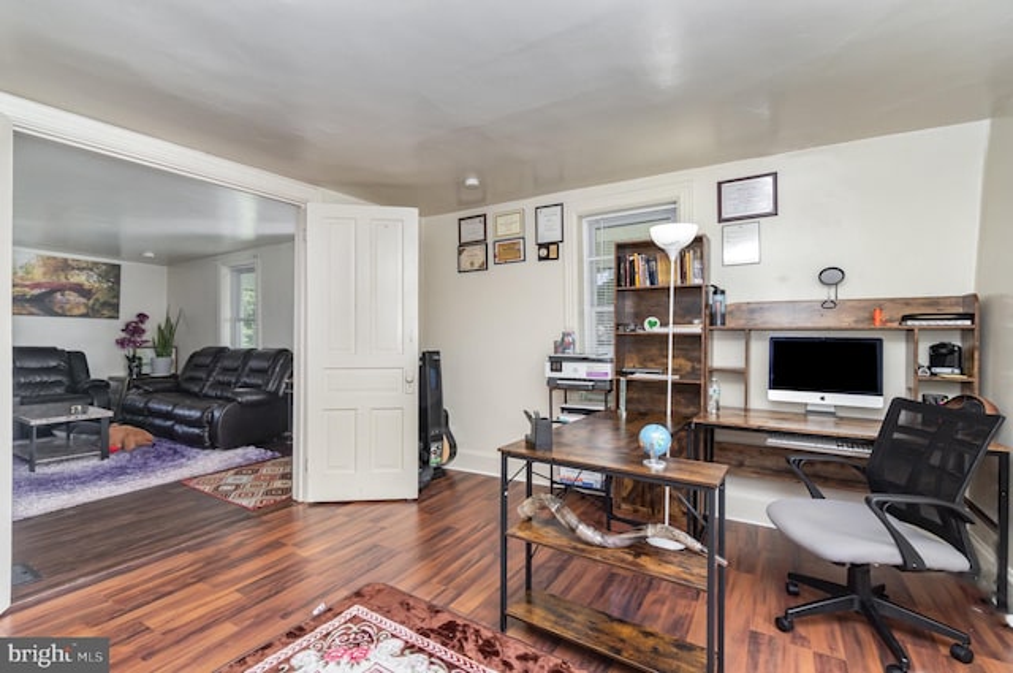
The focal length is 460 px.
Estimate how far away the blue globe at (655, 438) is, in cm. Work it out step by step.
Opposite edges: (654, 423), (655, 457)
Real size ≈ 12.9 cm
Size in the image = √((655 - 654)² + (457 - 423)²) = 34 px
Depth = focal length × real size / size in the image = 460 × 12.9 / 34 = 174.5 cm
